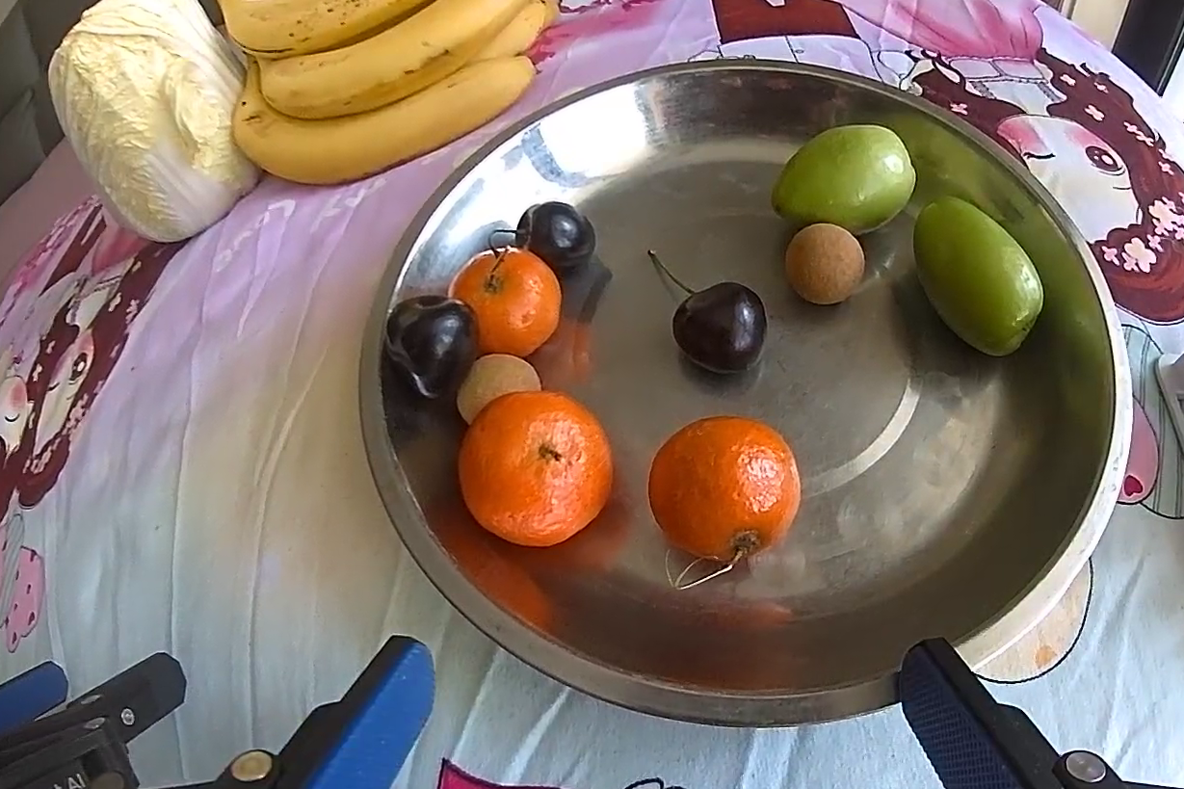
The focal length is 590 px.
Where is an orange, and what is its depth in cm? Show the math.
Location: (537, 467)
Edges: (457, 468), (614, 468)
Size in the image = 614 - 457 = 157 px
True size ≈ 4.0 cm
Depth = focal length × true size / size in the image = 590 × 4.0 / 157 = 15.0 cm
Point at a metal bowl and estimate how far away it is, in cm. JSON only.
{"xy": [989, 641], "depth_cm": 11.3}
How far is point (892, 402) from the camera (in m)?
0.171
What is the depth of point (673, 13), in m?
0.278
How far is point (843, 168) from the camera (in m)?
0.172
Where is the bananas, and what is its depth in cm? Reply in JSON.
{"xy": [382, 53], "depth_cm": 20.6}
